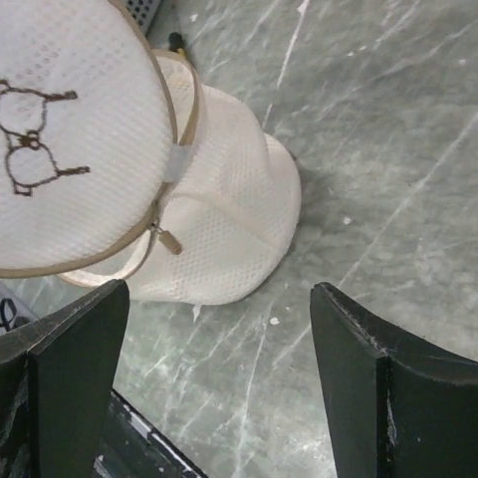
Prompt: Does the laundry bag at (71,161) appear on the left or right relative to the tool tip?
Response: Left.

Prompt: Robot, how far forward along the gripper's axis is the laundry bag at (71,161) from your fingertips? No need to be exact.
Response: 0.09 metres.

